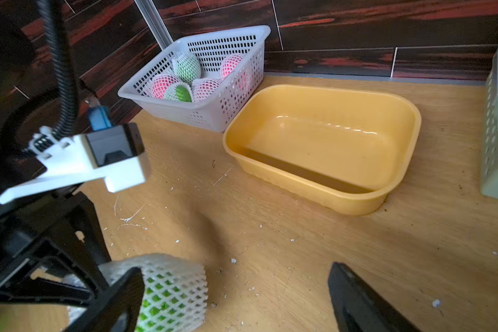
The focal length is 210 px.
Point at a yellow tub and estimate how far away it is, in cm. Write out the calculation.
Location: (328, 142)
Edge pixels: (248, 102), (405, 170)
Size in the image = √((405 - 248)² + (170 - 102)²) = 171 px
Actual size ≈ 24.8 cm
Depth = focal length × actual size / size in the image = 210 × 24.8 / 171 = 30.5 cm
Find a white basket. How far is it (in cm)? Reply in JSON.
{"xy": [209, 114], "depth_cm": 38.8}
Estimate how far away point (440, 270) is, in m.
0.20
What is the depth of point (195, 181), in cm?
39.8
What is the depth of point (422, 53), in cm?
34.7
